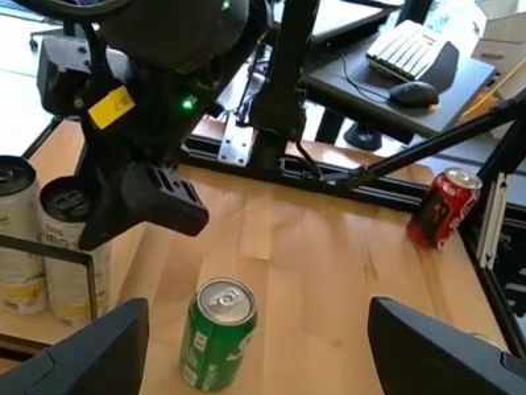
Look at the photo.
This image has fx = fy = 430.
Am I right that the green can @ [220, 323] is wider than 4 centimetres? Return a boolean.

true

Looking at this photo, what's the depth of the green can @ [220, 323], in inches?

About 14.5 inches.

